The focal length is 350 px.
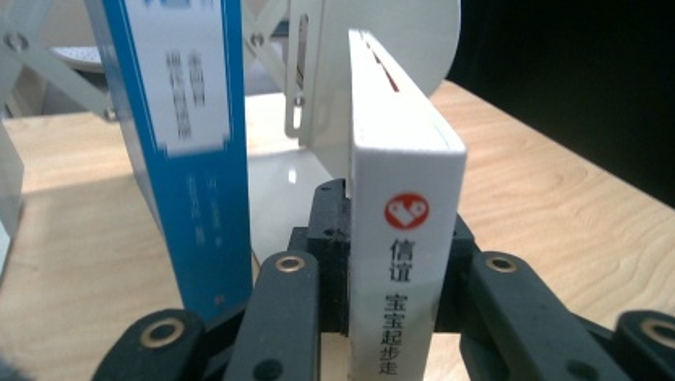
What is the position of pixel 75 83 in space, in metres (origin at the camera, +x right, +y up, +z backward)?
(-0.164, 0.067, -0.220)

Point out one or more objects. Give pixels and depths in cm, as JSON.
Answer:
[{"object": "blue-and-white book", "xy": [185, 141], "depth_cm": 9.6}]

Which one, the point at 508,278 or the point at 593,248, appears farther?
the point at 593,248

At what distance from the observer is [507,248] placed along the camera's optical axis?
0.257 meters

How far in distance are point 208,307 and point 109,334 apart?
0.241 ft

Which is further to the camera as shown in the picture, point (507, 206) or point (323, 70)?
point (507, 206)

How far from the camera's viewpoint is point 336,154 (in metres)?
0.281

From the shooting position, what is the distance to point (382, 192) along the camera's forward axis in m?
0.058

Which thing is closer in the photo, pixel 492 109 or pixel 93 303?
pixel 93 303

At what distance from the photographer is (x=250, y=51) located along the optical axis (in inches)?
10.09

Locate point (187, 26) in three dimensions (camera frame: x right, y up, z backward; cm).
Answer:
(-3.4, 3.7, -7.9)

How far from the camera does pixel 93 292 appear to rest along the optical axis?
0.625ft

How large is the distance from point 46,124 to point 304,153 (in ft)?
0.741

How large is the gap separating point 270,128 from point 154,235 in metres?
0.160

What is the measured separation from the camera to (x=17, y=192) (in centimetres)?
20.9

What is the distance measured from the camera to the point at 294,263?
0.073 meters

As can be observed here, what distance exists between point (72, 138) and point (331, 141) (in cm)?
21.8

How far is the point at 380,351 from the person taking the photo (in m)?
0.077
